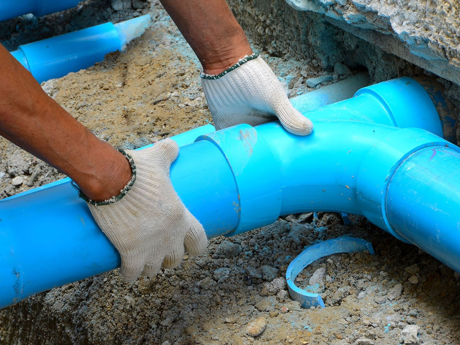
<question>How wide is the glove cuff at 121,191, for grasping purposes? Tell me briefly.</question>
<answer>Roughly 6.4 centimetres.</answer>
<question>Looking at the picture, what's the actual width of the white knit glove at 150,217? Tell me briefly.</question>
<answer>About 11.8 centimetres.</answer>
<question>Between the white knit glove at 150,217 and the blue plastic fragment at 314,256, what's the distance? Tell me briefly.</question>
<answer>Roughly 25.2 centimetres.</answer>
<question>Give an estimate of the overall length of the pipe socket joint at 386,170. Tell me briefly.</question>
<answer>Best guess, 12.0 centimetres.</answer>
